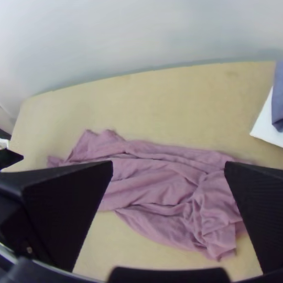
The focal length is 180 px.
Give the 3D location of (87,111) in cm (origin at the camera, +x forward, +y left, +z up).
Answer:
(52.8, 16.7, 8.7)

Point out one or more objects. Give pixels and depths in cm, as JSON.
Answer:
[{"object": "shirt", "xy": [165, 189], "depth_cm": 35.3}]

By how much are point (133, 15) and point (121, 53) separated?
0.137 meters

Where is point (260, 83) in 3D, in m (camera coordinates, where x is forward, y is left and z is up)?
(0.349, -0.286, 0.137)

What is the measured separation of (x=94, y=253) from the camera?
14.27 inches

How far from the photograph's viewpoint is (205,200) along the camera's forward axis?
1.030ft

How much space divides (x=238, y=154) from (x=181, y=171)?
0.121 m

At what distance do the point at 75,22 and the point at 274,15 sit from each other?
0.530 meters

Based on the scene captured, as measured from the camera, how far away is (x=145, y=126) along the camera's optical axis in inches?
16.90

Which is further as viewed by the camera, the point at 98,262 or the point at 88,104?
the point at 88,104

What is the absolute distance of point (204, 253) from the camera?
0.281 m

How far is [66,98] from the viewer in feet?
1.961

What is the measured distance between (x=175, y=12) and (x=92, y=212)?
438mm

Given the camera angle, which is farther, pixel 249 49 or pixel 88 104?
pixel 88 104

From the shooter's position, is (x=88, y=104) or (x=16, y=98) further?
(x=16, y=98)

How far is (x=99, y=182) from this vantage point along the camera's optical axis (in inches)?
3.67

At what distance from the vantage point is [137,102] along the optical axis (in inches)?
18.37

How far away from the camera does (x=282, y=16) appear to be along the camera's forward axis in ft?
0.865
